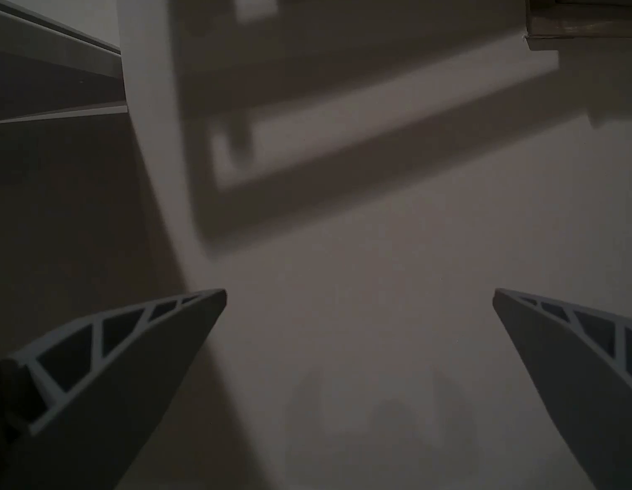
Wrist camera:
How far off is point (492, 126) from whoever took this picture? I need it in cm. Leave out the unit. 27.5
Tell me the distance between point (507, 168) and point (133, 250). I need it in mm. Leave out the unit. 294
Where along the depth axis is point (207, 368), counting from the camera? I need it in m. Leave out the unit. 0.309
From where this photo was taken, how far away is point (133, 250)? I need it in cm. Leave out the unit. 32.0
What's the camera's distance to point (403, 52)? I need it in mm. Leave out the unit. 257
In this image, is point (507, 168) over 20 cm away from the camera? Yes.
